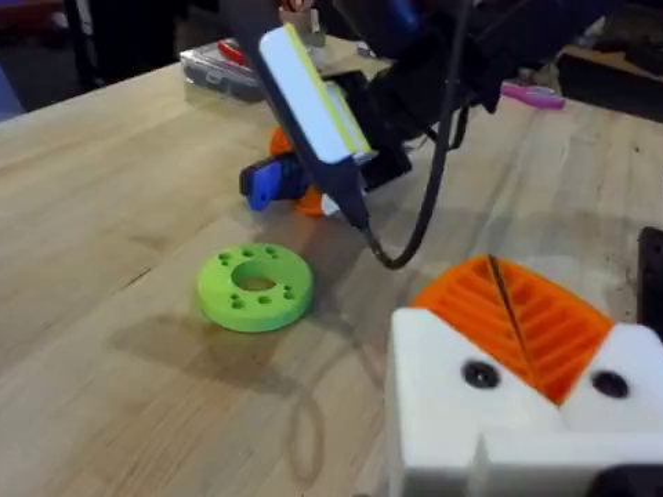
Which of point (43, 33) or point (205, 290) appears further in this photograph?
point (43, 33)

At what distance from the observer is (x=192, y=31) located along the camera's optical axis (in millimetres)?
2621

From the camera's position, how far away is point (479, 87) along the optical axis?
0.387 meters

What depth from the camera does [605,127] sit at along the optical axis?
2.529ft

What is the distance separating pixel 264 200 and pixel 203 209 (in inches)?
2.53

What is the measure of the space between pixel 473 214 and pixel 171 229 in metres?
0.305

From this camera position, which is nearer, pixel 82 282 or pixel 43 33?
pixel 82 282

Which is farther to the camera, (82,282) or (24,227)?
(24,227)

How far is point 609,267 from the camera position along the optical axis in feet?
1.566

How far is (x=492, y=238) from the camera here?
501mm

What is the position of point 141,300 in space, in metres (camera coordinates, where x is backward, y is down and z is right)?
(-0.396, 0.040, -0.145)

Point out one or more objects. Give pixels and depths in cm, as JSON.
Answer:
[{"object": "disc", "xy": [257, 287], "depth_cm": 41.2}]

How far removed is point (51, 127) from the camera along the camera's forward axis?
608 millimetres

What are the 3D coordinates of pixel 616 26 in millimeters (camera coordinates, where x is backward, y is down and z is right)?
(-1863, -851, 1094)

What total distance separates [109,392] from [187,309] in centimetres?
8.3

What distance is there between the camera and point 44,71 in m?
3.020

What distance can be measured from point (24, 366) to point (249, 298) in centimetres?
14.8

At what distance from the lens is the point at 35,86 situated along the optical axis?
285.2cm
